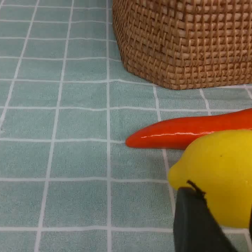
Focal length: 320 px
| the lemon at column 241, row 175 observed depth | 192 mm |
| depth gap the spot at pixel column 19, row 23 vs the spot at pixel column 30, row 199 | 171 mm |
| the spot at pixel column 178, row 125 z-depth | 263 mm |
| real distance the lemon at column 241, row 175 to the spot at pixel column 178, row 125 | 80 mm |
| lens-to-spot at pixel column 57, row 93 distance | 307 mm |
